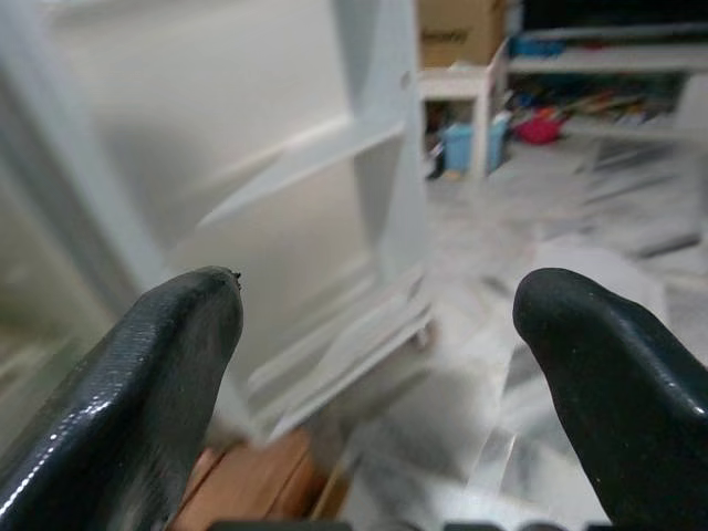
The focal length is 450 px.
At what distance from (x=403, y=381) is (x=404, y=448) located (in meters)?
0.153

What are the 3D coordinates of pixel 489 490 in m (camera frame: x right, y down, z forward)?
(0.231, 0.396, 0.788)

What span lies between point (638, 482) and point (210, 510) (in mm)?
695

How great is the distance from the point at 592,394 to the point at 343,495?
83.4cm

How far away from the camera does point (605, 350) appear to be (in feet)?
0.241

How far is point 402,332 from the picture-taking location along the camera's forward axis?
77.3cm

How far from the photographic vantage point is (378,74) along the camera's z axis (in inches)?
21.39

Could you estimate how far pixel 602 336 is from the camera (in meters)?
0.074

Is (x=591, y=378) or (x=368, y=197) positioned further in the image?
(x=368, y=197)

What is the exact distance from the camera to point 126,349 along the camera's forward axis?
63 millimetres

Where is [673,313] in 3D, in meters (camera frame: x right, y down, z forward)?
(0.713, 0.110, 1.015)

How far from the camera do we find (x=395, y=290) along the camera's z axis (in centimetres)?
76.1

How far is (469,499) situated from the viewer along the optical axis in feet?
2.565

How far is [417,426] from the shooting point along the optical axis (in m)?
0.893

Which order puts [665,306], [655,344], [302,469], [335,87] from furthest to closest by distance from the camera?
[665,306] → [302,469] → [335,87] → [655,344]

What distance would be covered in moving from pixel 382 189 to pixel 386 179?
2.0cm

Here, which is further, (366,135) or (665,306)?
(665,306)

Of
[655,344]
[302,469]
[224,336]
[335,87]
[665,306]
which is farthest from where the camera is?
[665,306]

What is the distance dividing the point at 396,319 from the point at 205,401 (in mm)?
687

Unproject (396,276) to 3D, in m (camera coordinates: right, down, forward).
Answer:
(0.065, 0.019, 0.765)

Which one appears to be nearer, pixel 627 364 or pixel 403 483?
pixel 627 364

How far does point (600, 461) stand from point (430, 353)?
0.977 metres

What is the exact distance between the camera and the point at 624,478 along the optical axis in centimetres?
7.0
